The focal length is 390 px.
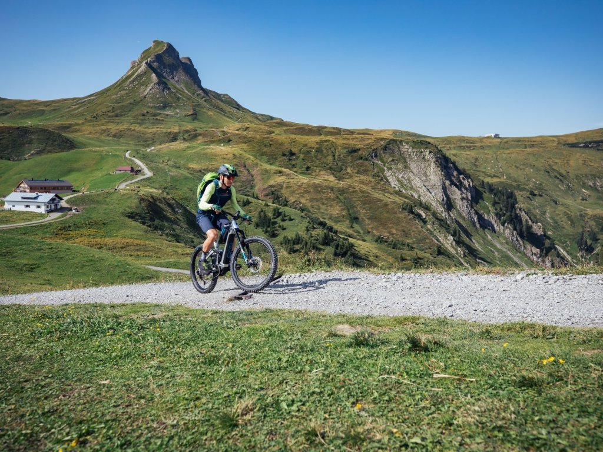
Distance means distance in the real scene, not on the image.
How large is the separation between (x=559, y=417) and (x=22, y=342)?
7.75 meters

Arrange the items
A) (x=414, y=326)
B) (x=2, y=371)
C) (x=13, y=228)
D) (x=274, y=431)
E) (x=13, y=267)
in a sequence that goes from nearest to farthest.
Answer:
(x=274, y=431)
(x=2, y=371)
(x=414, y=326)
(x=13, y=267)
(x=13, y=228)

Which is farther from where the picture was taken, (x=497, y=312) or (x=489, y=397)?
(x=497, y=312)

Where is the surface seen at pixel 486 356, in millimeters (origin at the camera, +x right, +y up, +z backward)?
(2626, -1864, -5484)

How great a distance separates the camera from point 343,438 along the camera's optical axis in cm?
368

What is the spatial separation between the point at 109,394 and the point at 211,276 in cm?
1024

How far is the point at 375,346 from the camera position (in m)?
6.14

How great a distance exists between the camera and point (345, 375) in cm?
496

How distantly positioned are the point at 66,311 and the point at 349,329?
7846 millimetres

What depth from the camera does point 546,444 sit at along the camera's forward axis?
332 centimetres

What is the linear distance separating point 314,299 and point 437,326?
5040 mm

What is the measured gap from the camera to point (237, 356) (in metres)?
5.79

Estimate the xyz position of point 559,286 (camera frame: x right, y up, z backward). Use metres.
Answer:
(8.18, -1.91, -12.21)

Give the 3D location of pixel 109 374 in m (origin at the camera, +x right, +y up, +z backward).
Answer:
(-2.63, -2.03, -5.29)

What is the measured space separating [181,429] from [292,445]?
1.19m

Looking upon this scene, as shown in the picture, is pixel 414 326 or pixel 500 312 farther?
pixel 500 312

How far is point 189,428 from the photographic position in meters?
3.97

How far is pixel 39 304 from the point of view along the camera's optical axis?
556 inches

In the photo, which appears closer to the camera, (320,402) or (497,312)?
(320,402)

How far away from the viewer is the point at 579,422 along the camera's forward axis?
3.56 m

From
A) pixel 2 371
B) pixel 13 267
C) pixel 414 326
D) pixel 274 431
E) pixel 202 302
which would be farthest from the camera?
pixel 13 267

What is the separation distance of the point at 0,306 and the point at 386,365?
13.3 meters

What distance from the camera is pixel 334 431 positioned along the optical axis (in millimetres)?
3795
